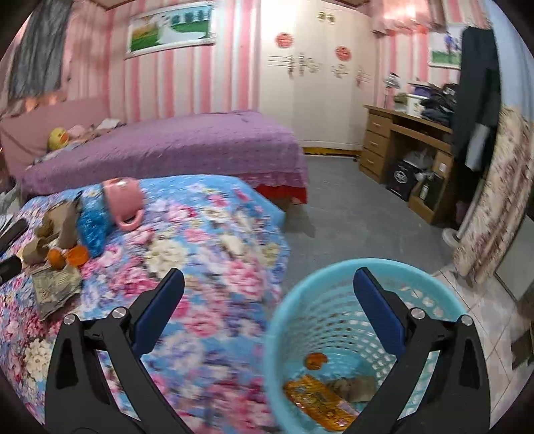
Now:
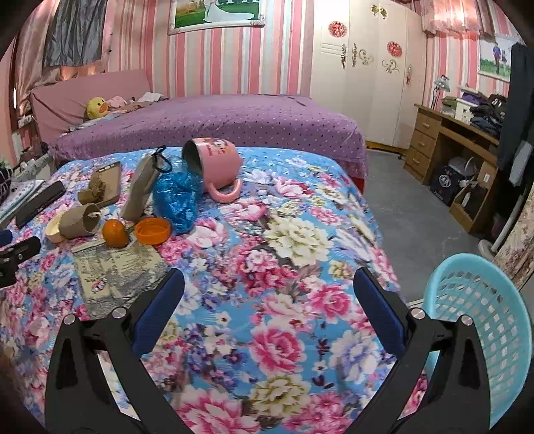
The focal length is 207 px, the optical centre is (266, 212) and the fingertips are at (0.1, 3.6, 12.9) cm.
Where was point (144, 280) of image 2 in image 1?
[68, 289]
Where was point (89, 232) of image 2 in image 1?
[43, 259]
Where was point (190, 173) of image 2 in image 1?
[103, 209]
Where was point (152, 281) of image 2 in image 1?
[72, 289]
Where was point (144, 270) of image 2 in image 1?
[68, 283]
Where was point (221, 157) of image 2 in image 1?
[123, 195]
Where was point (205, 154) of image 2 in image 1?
[109, 194]
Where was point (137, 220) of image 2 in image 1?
[70, 248]
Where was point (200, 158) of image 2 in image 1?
[106, 197]
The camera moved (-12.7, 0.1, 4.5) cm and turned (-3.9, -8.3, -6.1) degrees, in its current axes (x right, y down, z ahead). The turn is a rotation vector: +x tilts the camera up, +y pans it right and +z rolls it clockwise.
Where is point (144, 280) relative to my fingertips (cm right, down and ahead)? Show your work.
In image 1: (68, 289)
Lens distortion: too large to triangulate
Depth ≈ 14.9 cm
Right of the camera ≈ -10.6 cm
Down from the camera ≈ 5.9 cm
From the fingertips = (right, down, depth) - fingertips = (-10.6, 5.9, 14.9) - (0.1, 3.6, 12.9) = (-10.7, 2.3, 2.0) cm
If I closed now, would that point be between the fingertips? no
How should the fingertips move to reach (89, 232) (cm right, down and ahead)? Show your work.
In image 1: (43, 259)
Lens distortion: too large to triangulate
Depth ≈ 19.3 cm
Right of the camera ≈ -22.9 cm
Down from the camera ≈ 2.6 cm
From the fingertips = (right, down, depth) - fingertips = (-22.9, 2.6, 19.3) - (0.1, 3.6, 12.9) = (-23.0, -1.0, 6.4) cm
If I closed now, would that point be between the fingertips? no
